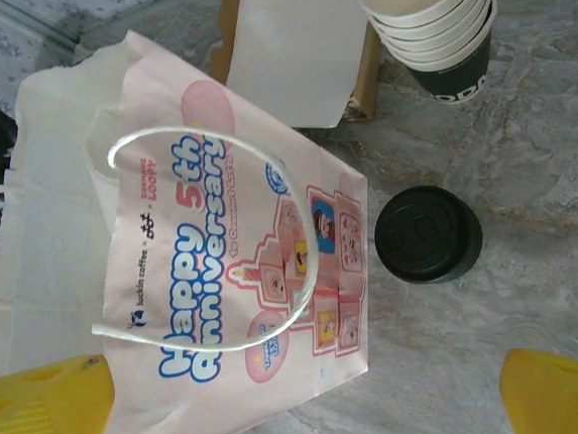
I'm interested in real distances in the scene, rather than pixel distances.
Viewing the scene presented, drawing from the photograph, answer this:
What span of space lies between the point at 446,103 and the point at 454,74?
2.92 inches

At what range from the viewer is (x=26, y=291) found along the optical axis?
0.24m

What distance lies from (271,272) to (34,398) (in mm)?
197

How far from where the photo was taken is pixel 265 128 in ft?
0.93

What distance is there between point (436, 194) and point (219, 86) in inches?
8.26

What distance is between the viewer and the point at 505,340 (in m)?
0.34

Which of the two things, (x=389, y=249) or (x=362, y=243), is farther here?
(x=362, y=243)

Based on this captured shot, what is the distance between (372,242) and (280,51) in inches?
10.58

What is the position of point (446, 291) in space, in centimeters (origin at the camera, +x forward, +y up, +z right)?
(37.8, -7.2, 15.4)

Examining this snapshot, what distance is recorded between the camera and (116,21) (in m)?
0.77

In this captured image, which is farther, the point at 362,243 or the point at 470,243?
the point at 362,243

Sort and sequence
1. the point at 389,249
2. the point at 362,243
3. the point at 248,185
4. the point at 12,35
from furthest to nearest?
the point at 12,35
the point at 362,243
the point at 389,249
the point at 248,185

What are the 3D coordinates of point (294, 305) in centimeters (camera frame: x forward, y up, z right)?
(27.8, -6.2, 0.4)

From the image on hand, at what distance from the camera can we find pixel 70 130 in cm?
26.8

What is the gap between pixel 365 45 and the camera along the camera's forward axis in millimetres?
416

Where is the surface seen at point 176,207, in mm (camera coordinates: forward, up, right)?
(206, 5, -58)

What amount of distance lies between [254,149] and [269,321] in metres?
0.12

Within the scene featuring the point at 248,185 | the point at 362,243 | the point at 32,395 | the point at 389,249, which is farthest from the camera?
the point at 362,243

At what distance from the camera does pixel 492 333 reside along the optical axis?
35.1cm

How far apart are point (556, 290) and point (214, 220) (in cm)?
30.1

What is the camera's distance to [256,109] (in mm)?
274

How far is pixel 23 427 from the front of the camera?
6.7cm

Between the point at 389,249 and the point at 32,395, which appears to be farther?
the point at 389,249
